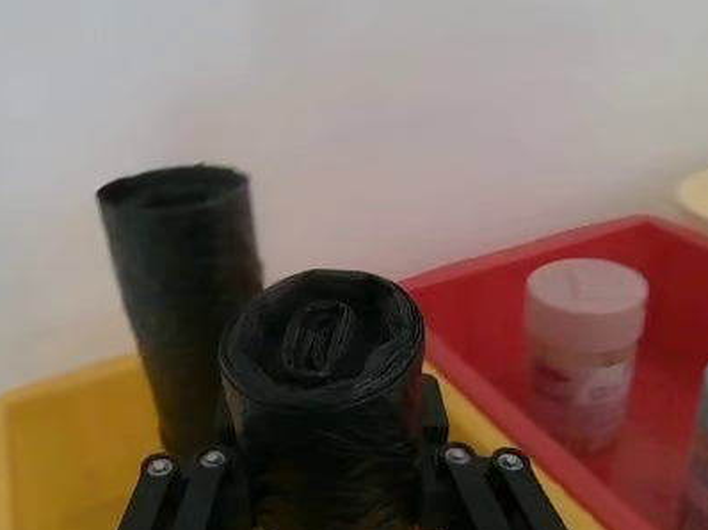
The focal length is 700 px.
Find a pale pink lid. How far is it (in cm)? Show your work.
Pixel: (582, 301)
Opposite edges: (527, 300), (644, 309)
Size in the image = √((644 − 527)² + (309 − 300)²) = 117 px
Real size ≈ 4.7 cm
Depth = focal length × real size / size in the image = 700 × 4.7 / 117 = 28.1 cm
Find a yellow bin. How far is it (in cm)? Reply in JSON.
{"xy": [68, 440], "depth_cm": 32.4}
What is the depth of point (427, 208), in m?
0.397
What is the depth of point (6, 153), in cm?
29.0
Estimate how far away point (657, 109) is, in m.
0.433
